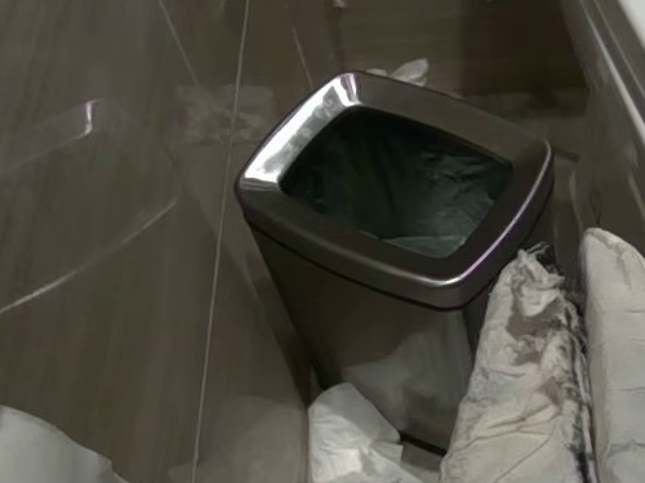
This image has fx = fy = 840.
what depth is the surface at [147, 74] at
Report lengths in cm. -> 57.3 cm
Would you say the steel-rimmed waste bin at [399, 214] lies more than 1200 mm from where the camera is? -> no
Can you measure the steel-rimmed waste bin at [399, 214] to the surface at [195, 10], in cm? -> 23.9 cm
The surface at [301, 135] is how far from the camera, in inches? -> 27.8 in
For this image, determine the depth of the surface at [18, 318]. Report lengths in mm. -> 391 mm
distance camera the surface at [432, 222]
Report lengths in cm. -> 77.4 cm
